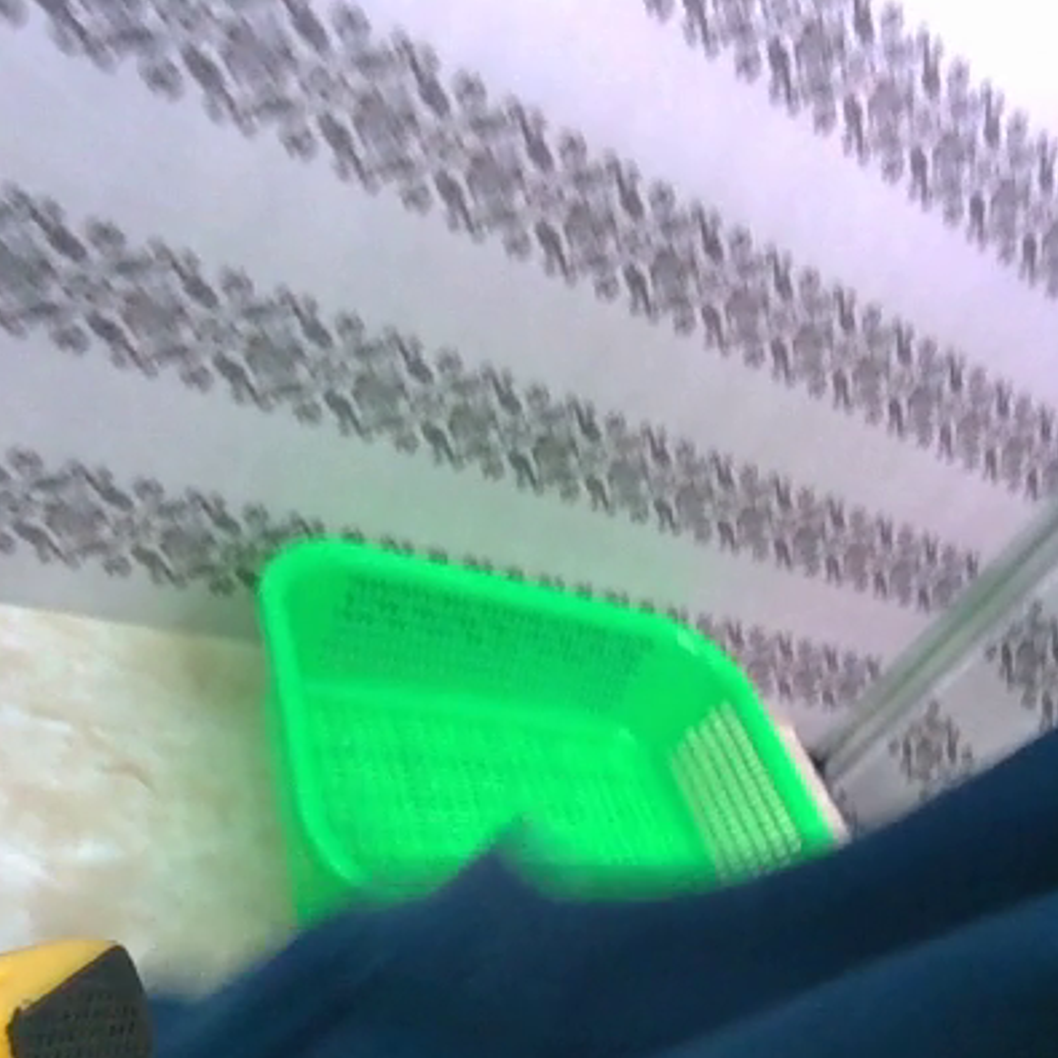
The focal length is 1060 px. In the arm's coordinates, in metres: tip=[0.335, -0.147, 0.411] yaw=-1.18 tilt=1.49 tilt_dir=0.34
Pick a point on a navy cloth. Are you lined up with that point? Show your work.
Navy cloth: pixel (901, 1043)
Where the gripper would land if it went straight down: below the image
Error right in the image ≈ 0.025 m
Error up in the image ≈ 0.004 m
Image right, in the arm's axes = (cos(yaw), sin(yaw)) = (cos(-1.18), sin(-1.18)) = (0.381, -0.925)
Image up, in the arm's axes = (-sin(yaw), cos(yaw)) = (0.925, 0.381)
Move = error right * image right + error up * image up = 0.025 * (0.381, -0.925) + 0.004 * (0.925, 0.381) = (0.013, -0.022) m
Goal = tip + move = (0.335, -0.147) + (0.013, -0.022) = (0.348, -0.169) m
Distance to move = sqrt(0.013^2 + (-0.022)^2) = 0.026 m
Lined up (within 0.02 m)? 0.026 >= 0.02, so no
